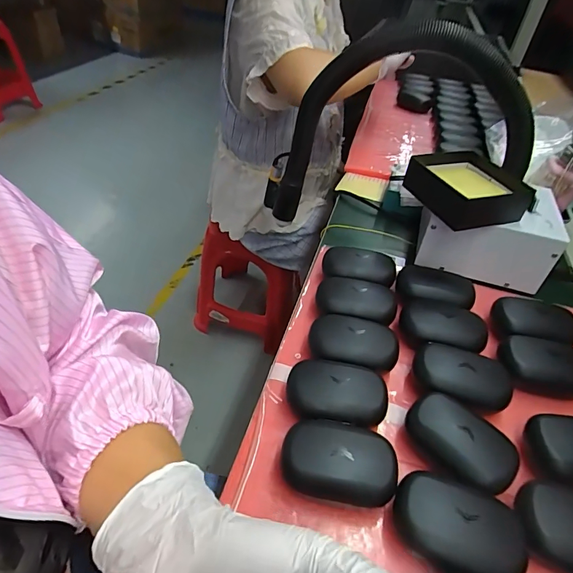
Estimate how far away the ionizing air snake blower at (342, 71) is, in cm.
46.4
